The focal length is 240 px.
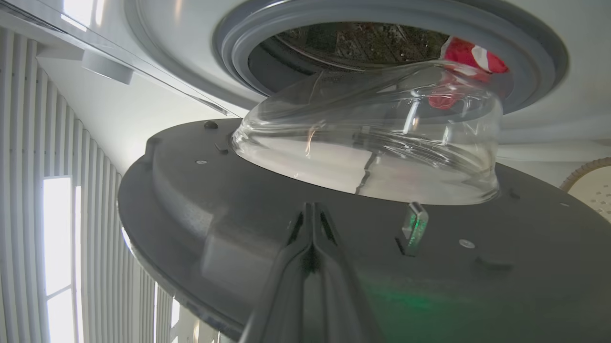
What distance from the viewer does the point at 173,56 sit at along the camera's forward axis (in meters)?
0.211

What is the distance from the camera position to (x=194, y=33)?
17.0 centimetres

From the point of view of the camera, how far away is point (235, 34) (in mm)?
164

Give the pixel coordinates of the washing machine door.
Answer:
(229,224)

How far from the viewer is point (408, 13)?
0.110 meters

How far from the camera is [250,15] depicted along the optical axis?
0.142 m

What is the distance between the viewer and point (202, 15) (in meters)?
0.146

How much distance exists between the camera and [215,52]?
204 millimetres

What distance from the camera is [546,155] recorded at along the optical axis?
30.9 cm

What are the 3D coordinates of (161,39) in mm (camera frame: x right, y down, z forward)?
(-111, -118, 179)
